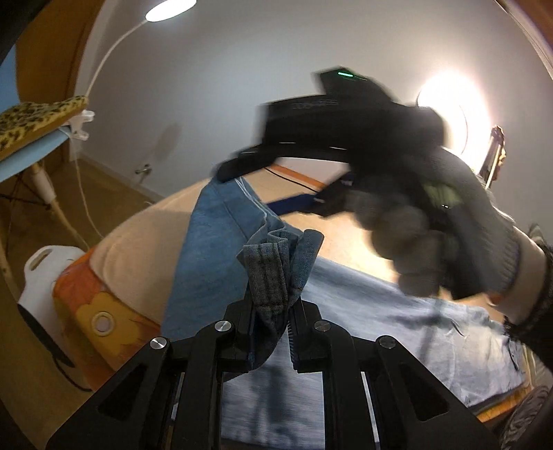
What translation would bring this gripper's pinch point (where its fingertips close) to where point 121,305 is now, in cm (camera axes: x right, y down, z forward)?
(-12.8, 2.8, 0.6)

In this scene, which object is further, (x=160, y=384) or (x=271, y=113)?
(x=271, y=113)

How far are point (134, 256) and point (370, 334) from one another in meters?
0.258

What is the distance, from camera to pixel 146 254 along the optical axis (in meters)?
0.193

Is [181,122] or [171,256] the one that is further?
[181,122]

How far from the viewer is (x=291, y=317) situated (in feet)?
0.274

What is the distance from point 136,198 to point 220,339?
928 mm

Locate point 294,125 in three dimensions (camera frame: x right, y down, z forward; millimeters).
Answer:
(11, -55, 101)

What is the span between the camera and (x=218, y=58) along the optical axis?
1.608 feet

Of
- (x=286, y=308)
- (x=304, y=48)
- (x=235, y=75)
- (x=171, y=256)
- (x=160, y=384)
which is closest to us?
(x=160, y=384)

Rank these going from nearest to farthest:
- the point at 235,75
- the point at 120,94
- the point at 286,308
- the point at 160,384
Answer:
the point at 160,384, the point at 286,308, the point at 235,75, the point at 120,94

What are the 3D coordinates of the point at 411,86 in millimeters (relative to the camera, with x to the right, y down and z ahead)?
(368, -385, 380)

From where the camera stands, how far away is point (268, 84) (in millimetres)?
509

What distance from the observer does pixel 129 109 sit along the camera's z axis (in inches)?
25.15

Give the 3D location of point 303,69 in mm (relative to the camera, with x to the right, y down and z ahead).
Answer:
(81, -448, 462)

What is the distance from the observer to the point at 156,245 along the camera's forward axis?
0.684 ft

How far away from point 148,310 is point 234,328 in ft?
0.392

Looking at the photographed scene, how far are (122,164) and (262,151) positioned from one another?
100.8 cm

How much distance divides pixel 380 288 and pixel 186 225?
26.5 cm

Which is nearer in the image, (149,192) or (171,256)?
(171,256)

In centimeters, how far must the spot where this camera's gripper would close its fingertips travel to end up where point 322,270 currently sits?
13.5

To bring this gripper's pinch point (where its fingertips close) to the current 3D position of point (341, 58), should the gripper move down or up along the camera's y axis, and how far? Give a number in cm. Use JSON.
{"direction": "up", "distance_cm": 50.3}

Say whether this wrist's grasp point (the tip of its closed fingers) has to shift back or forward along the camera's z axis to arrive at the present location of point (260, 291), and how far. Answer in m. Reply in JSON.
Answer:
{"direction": "back", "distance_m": 0.041}

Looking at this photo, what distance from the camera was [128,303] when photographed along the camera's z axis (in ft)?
0.464

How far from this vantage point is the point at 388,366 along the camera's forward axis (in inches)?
1.94

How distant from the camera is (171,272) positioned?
188 mm

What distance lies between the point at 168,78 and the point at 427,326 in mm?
955
